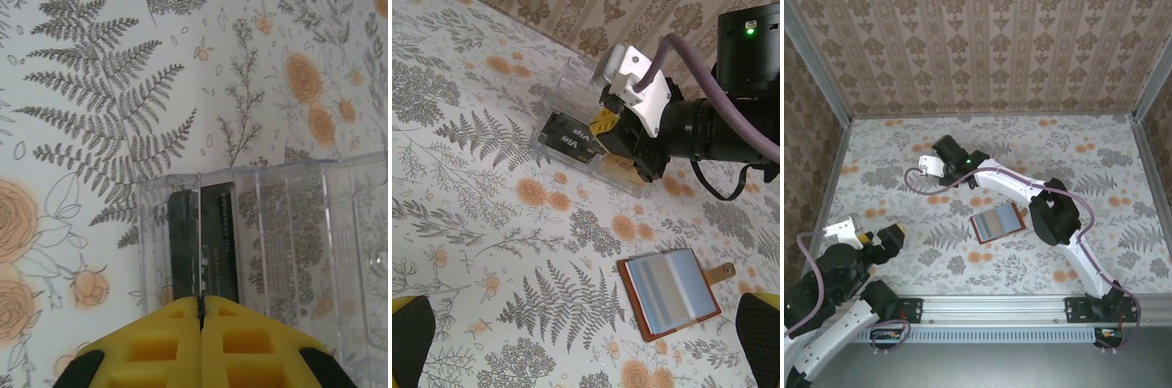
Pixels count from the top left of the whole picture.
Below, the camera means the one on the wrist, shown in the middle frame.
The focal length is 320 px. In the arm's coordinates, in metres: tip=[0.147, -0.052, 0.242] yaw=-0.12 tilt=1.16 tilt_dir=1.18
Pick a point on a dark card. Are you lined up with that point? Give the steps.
Dark card: at (572, 133)
Where the gripper would land if lowered vertically: (435, 383)
Offset right in the image ≈ 0.102 m
Offset up in the image ≈ 0.307 m
Image right, in the arm's axes = (cos(yaw), sin(yaw)) = (cos(-0.12), sin(-0.12)) = (0.993, -0.120)
Image up, in the arm's axes = (-sin(yaw), cos(yaw)) = (0.120, 0.993)
Move = offset right · image right + offset up · image up = 0.102 · (0.993, -0.120) + 0.307 · (0.120, 0.993) = (0.138, 0.293) m
New position = tip + move = (0.147, -0.052) + (0.138, 0.293) = (0.285, 0.241) m
Length of the move = √(0.138² + 0.293²) = 0.324 m
Lined up (within 0.02 m)? 0.324 ≥ 0.02, so no
